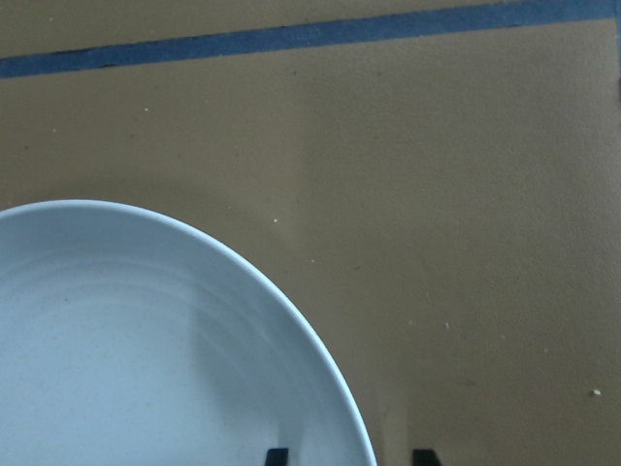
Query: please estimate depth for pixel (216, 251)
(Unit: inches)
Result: About 6.3 inches.
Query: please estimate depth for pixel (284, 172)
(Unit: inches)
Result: About 7.2 inches.
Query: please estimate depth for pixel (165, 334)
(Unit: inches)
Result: About 7.0 inches.
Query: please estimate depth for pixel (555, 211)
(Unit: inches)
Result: About 6.5 inches.
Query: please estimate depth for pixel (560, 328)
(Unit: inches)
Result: About 6.3 inches.
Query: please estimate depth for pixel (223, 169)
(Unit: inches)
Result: About 7.3 inches.
